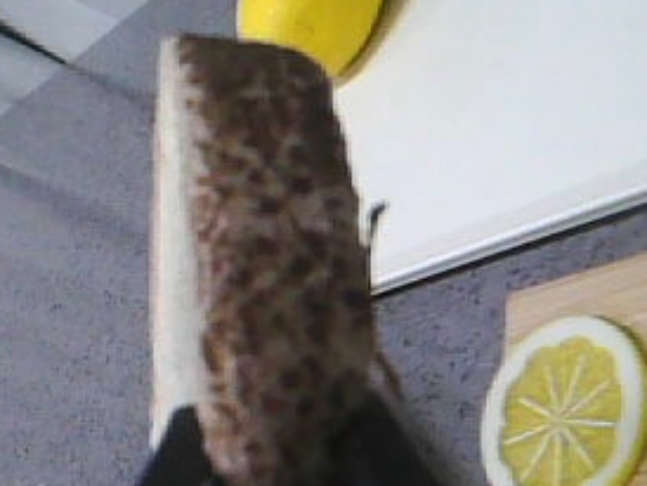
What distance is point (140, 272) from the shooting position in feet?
2.030

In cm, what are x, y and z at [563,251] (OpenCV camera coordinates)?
(7.7, 0.2, 38.0)

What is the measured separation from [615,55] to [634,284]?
0.102m

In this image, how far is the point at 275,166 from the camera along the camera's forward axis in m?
0.109

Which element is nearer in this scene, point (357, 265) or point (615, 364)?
point (357, 265)

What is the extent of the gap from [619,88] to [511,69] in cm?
5.9

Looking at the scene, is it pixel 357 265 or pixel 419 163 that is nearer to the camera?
pixel 357 265

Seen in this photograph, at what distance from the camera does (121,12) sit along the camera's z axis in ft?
2.732

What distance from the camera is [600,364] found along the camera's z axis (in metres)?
0.323

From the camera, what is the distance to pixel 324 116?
0.381 feet

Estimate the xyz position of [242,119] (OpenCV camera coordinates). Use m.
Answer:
(-0.008, -0.012, 0.112)

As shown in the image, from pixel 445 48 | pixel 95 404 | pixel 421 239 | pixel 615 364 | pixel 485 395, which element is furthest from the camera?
pixel 95 404

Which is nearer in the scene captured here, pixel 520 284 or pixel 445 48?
pixel 520 284

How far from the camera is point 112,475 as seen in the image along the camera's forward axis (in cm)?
54.7

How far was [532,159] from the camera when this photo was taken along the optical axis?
40.8 cm

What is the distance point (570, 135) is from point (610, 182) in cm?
3.7

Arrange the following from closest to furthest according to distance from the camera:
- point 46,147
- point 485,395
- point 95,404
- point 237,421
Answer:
1. point 237,421
2. point 485,395
3. point 95,404
4. point 46,147

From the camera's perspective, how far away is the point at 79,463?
0.578m

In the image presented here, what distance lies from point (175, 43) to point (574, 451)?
22.5 cm

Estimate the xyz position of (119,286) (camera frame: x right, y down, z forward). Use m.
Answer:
(-0.112, 0.024, 0.633)

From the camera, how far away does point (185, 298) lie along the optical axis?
107mm

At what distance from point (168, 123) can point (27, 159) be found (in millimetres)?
762

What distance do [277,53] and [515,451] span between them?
236 millimetres
